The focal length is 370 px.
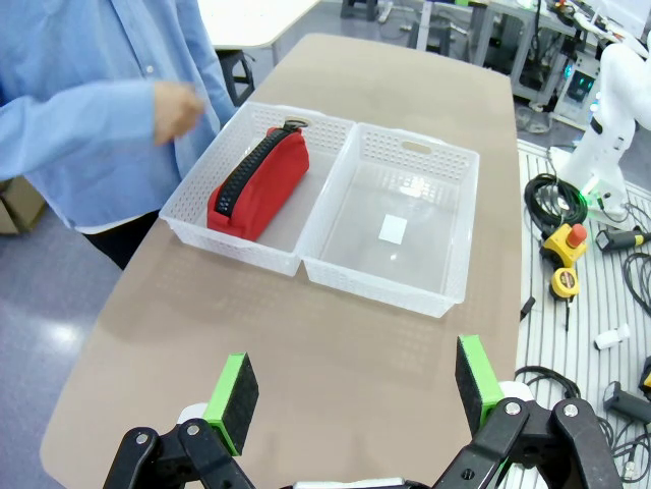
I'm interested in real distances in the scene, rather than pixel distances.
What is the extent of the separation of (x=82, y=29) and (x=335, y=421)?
606mm

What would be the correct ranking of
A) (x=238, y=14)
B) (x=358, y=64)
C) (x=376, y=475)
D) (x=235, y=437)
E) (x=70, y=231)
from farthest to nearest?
(x=70, y=231) > (x=238, y=14) > (x=358, y=64) > (x=376, y=475) > (x=235, y=437)

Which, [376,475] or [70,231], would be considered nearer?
[376,475]

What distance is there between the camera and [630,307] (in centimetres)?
63.7

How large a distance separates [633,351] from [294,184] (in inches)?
30.88

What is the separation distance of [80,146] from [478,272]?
0.58 metres

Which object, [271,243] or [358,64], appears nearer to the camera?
[271,243]

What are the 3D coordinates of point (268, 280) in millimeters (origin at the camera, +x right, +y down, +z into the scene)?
(-86, 43, 523)

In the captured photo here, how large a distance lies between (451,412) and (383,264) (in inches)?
9.05

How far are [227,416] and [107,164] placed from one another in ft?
1.84

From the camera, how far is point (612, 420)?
498 millimetres

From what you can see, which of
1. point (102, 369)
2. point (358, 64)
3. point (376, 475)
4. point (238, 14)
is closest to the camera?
point (376, 475)

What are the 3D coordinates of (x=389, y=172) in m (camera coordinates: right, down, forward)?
(0.108, -0.138, 0.641)

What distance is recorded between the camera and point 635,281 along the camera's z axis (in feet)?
2.20

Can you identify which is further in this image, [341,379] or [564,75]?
[564,75]

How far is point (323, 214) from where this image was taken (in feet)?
1.71

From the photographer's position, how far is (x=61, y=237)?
5.501 feet

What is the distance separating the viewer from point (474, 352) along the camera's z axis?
0.387 ft

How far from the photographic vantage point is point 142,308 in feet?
1.62

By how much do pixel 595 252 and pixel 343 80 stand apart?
2.388 feet

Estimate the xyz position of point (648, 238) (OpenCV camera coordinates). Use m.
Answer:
(0.848, -0.031, 0.713)

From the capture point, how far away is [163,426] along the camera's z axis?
40.4 cm

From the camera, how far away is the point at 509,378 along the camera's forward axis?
442mm
